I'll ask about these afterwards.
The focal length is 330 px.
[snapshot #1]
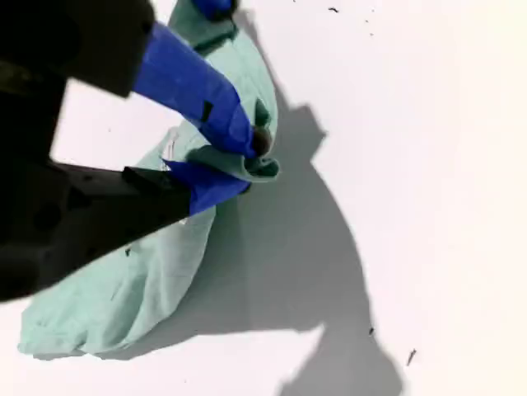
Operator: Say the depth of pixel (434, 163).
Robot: 5.8 inches
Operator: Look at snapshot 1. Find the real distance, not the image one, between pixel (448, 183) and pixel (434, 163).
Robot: 0.4 inches
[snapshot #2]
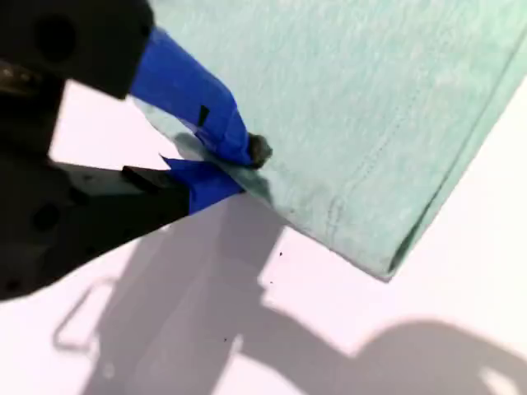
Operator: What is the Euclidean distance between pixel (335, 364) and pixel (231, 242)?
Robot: 1.8 inches
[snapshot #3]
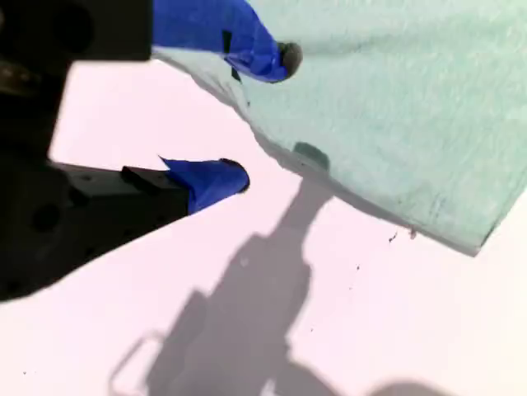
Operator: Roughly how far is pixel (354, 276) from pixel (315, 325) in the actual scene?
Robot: 1.0 inches
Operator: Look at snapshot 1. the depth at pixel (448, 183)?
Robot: 5.6 inches
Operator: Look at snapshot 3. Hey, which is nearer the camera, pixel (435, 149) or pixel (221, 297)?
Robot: pixel (435, 149)
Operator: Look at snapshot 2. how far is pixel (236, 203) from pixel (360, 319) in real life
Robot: 2.0 inches
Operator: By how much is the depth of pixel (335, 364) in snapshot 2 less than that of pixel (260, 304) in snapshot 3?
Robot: 1.9 inches
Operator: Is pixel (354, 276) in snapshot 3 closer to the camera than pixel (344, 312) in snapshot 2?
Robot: no
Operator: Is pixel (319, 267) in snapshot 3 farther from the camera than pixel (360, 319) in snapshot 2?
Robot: yes
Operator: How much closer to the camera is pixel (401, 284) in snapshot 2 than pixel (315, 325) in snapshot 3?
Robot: 1.6 inches
